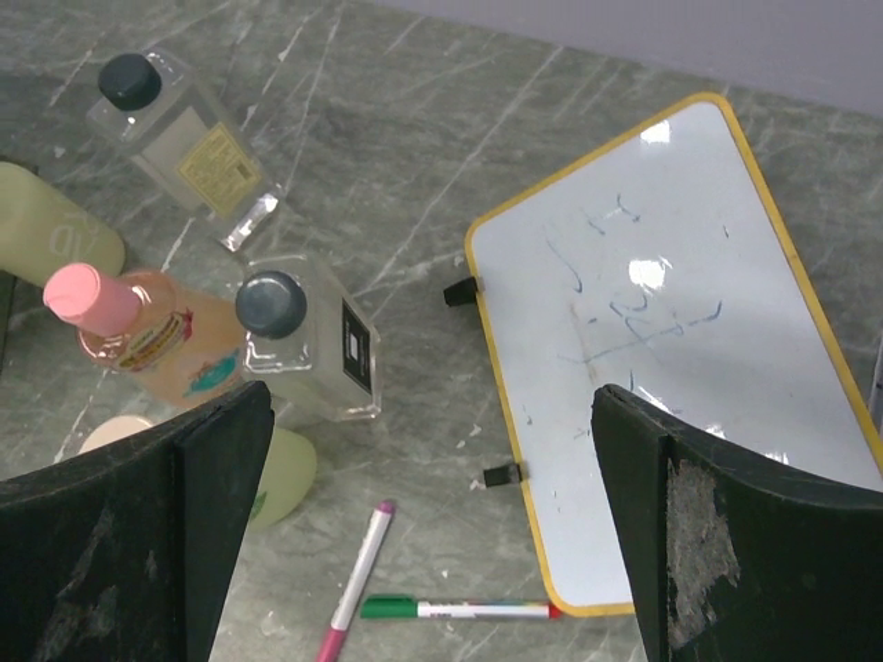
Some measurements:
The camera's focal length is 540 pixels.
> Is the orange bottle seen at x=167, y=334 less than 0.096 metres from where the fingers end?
Nope.
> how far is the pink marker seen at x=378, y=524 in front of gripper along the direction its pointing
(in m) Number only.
0.061
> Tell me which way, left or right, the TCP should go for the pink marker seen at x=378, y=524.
left
